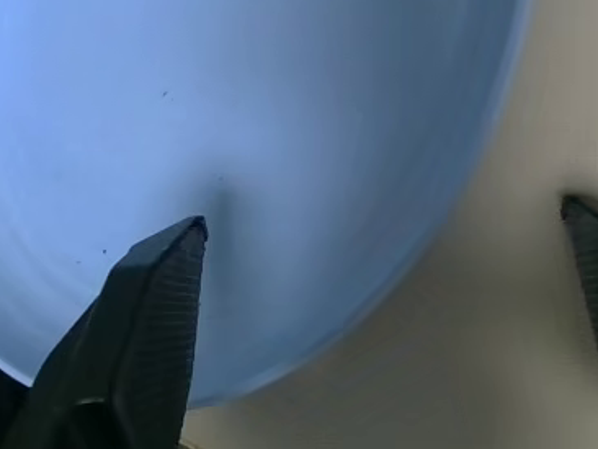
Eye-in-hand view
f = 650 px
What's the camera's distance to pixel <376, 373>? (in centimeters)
I'd estimate 15.0 cm.
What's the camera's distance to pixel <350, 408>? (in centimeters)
I'd estimate 15.2 cm.
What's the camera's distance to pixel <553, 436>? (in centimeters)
I'd estimate 13.2 cm.
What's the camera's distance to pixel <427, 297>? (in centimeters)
I'd estimate 14.5 cm.
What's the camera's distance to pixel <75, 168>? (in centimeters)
I'd estimate 18.9 cm.
